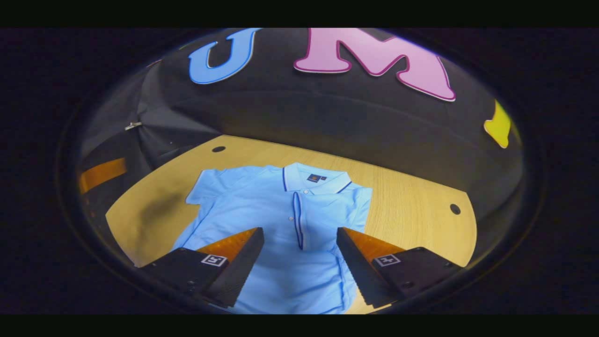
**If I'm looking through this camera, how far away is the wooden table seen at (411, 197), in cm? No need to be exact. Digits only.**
34

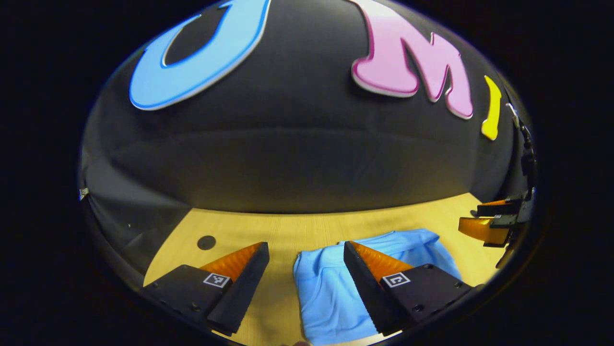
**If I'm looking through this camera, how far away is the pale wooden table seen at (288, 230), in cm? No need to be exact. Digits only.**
32

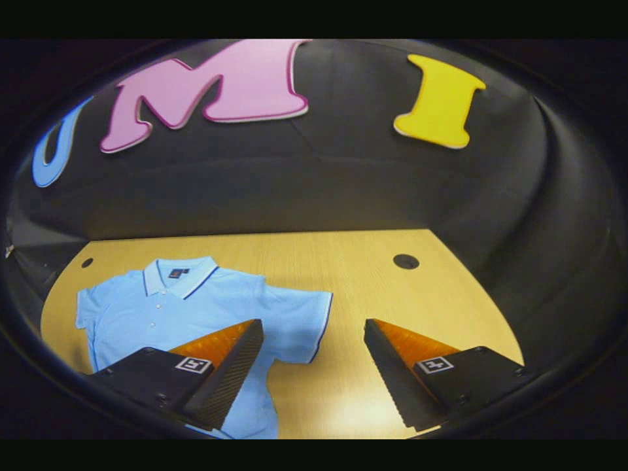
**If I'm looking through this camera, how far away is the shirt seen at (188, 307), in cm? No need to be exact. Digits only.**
25

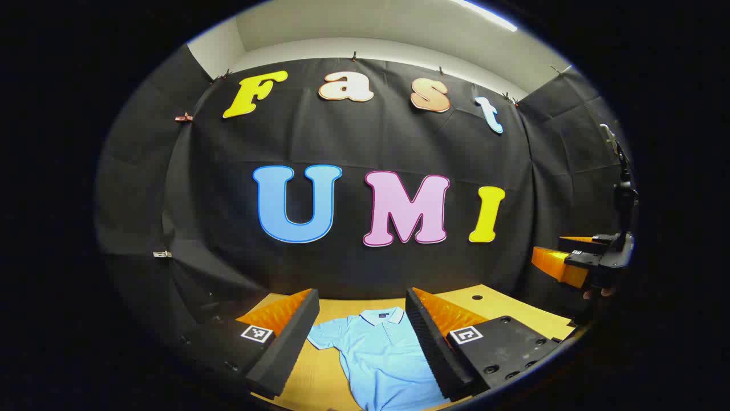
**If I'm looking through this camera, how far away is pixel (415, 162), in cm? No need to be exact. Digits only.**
67

